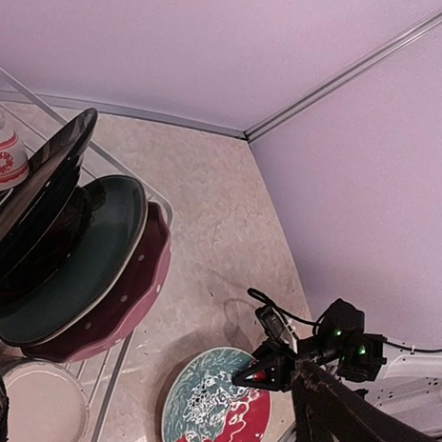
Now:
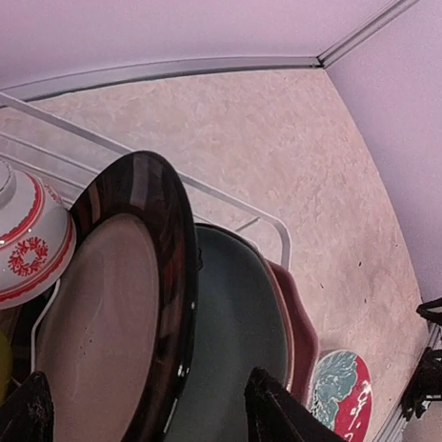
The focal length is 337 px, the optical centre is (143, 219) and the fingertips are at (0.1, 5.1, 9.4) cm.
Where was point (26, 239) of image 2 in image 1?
[3, 151]
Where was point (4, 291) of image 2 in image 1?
out of view
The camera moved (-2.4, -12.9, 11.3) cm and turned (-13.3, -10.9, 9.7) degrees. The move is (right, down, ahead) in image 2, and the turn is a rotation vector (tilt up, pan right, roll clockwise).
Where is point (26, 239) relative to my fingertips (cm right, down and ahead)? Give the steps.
Same point in image 1: (3, 151)
Lens distortion: large, but it has little effect on this depth
Corrected for the turn = (3, 151) rotated by (13.3, 10.9, -9.7) degrees = (51, 92)
Disparity in y = 92 − 239 = -147 px
Pixels from centre = 92 − 219 = -127 px
Depth = (focal length × move down − pixels from centre × move ahead) / disparity = (337 × (-12.9) − (-127) × 11.3) / (-147) = (-4347.3 − (-1435.1)) / (-147) = -2912.2 / (-147) = 19.8 cm
Right of the camera ≈ -7.2 cm
Down from the camera ≈ 1.2 cm
From the fingertips = (right, down, depth) − fingertips = (-7.2, 1.2, 19.8) − (0.1, 5.1, 9.4) = (-7.3, -3.9, 10.4) cm
Would closing now pinch that exact spot? no
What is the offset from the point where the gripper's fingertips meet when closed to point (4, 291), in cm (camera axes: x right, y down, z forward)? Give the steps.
Same point in image 1: out of view, so can't triangulate
Estimated depth ≈ 18.9 cm
Right of the camera ≈ -8.4 cm
Down from the camera ≈ 4.3 cm
From the fingertips = (right, down, depth) − fingertips = (-8.4, 4.3, 18.9) − (0.1, 5.1, 9.4) = (-8.5, -0.8, 9.5) cm
Would closing now pinch that exact spot? no
